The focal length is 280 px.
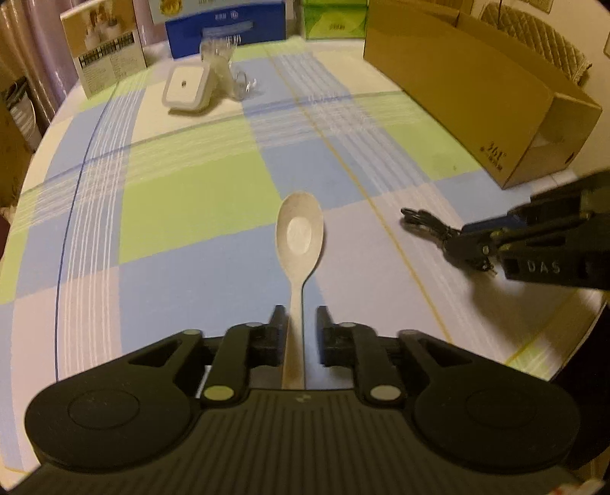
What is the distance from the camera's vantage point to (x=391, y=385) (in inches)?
2.46

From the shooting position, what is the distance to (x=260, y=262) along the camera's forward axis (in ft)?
0.663

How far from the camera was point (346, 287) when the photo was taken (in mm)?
192

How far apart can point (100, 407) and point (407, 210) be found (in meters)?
0.223

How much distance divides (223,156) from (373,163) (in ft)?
0.484

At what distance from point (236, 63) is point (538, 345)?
536 millimetres

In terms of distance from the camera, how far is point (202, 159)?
0.264 m

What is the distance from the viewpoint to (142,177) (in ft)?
0.824

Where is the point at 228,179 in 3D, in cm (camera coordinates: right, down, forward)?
(-6.8, -5.8, 24.8)

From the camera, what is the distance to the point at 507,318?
0.175 meters

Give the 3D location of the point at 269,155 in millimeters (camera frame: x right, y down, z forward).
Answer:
(-33, -86, 267)

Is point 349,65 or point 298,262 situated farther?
point 349,65

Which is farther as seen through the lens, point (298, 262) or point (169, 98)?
point (169, 98)

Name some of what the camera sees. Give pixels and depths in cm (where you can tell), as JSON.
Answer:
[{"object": "cable", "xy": [423, 223]}, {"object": "cardboard box", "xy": [477, 91], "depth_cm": 23.1}, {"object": "cream spoon", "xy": [299, 236], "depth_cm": 20.3}, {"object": "white square night light", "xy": [187, 86], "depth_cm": 28.6}]

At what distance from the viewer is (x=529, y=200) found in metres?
0.247

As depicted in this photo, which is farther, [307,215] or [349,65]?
[349,65]

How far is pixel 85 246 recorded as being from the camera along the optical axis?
0.206 metres

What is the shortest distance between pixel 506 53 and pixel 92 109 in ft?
2.310
